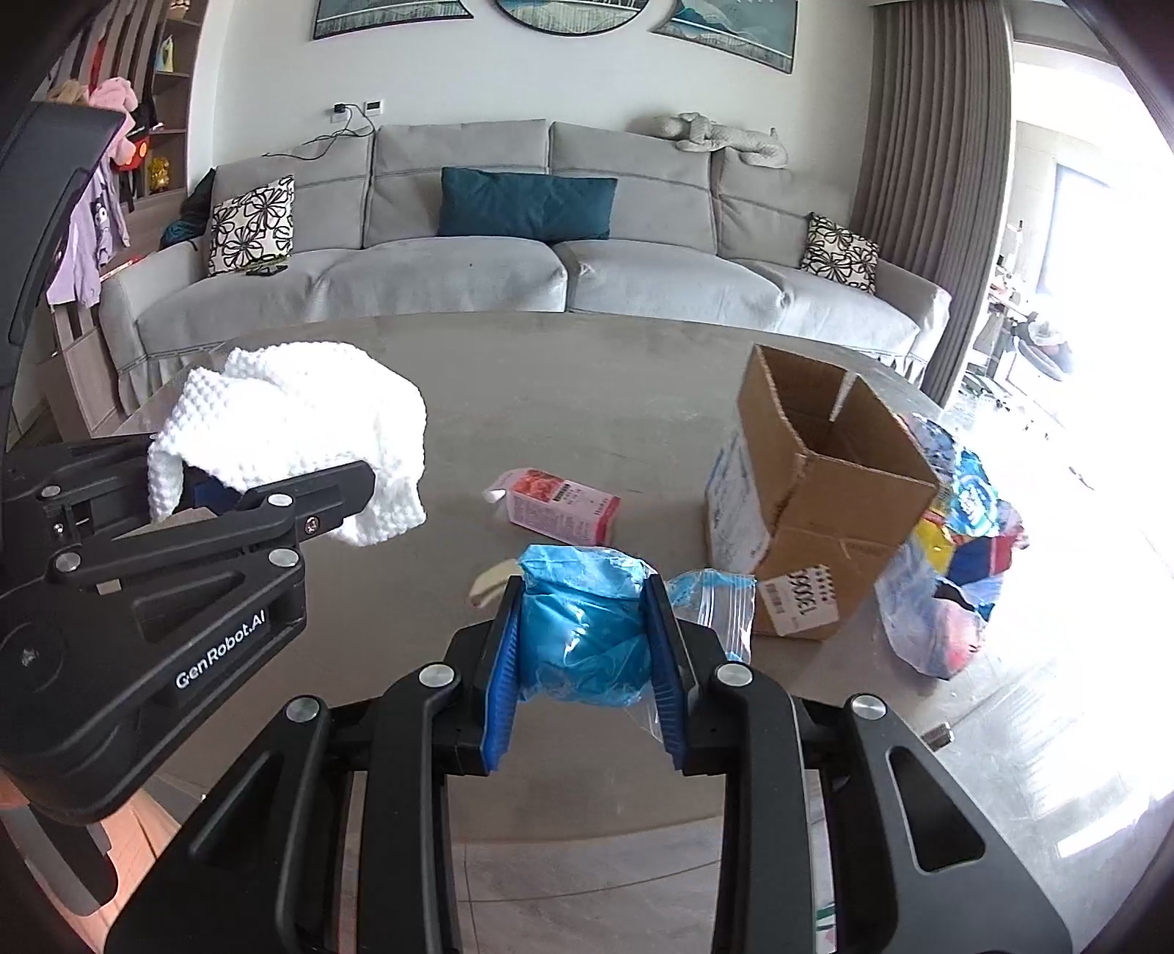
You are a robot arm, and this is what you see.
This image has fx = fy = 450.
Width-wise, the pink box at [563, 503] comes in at 4.0 cm.
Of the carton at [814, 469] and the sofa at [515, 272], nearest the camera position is the carton.
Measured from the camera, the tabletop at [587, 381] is 50.0 cm away.
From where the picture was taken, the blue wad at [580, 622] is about 10.0 cm away.
